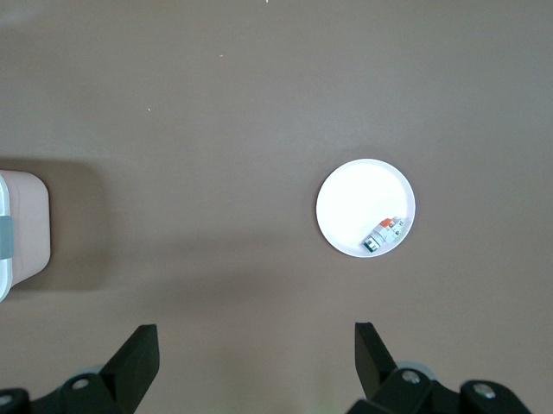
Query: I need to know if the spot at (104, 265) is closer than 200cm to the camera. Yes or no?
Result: Yes.
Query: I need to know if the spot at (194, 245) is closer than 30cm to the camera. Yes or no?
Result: No.
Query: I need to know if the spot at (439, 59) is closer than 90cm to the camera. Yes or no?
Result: Yes.
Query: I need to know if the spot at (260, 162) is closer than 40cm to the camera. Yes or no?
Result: No.
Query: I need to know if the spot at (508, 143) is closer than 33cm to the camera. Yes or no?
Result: No.
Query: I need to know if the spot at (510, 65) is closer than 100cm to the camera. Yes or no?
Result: Yes.
